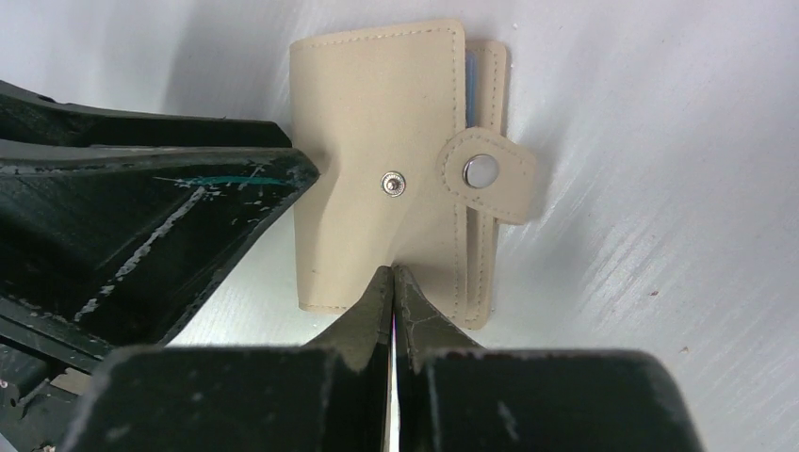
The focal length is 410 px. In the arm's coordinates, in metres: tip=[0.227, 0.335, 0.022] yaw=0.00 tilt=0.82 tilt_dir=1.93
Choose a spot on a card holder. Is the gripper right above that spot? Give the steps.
Card holder: at (377, 113)
Going straight down, the gripper lands at: (405, 265)
Error right in the picture ≈ -0.004 m
Error up in the picture ≈ 0.057 m
Picture right, in the arm's axes = (cos(yaw), sin(yaw)) = (cos(0.00), sin(0.00)) = (1.000, 0.000)
Picture up, in the arm's axes = (-sin(yaw), cos(yaw)) = (0.000, 1.000)
Move = error right × picture right + error up × picture up = -0.004 × (1.000, 0.000) + 0.057 × (0.000, 1.000) = (-0.004, 0.057) m
Goal = tip + move = (0.227, 0.335) + (-0.004, 0.057) = (0.223, 0.392) m
Length of the move = √((-0.004)² + 0.057²) = 0.057 m
Lined up (within 0.02 m)? 0.057 ≥ 0.02, so no
